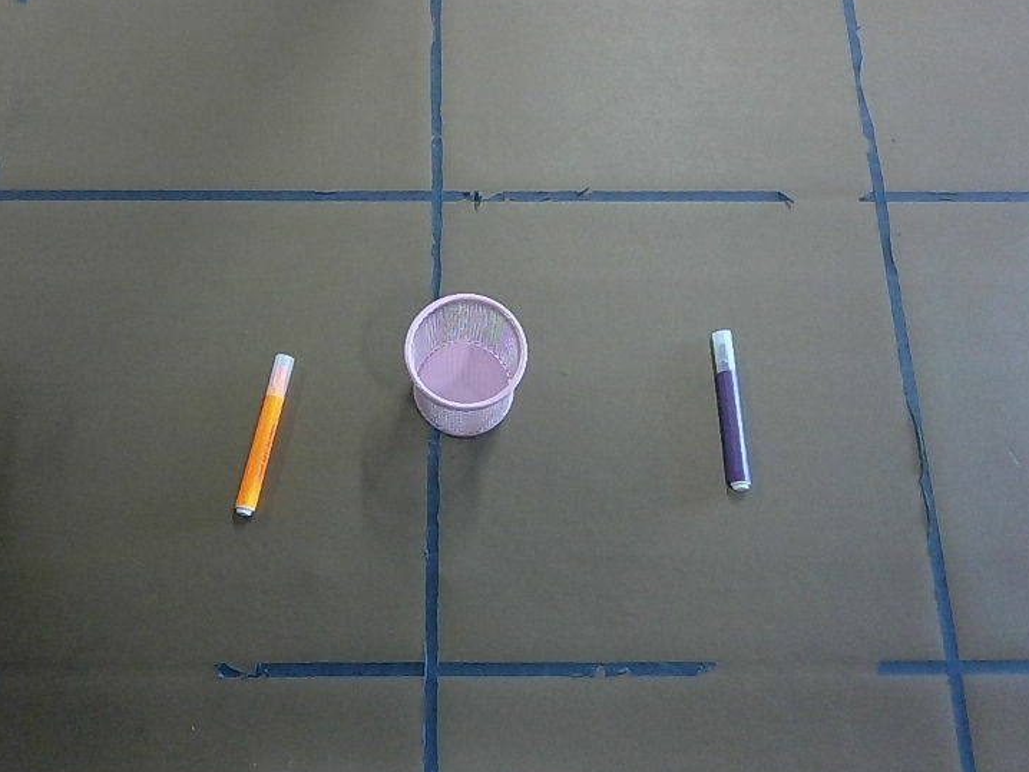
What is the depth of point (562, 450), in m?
0.82
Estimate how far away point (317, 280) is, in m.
0.87
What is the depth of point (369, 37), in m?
0.96
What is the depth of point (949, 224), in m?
0.89
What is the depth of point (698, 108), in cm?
93.6
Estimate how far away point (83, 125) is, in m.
0.92
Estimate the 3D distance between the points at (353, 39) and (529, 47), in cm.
16.8
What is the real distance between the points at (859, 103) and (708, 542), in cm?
44.2
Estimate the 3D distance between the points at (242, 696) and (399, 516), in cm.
17.6
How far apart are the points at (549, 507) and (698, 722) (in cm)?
19.1
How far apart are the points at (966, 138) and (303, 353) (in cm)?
63.8
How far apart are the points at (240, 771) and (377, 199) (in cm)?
47.4
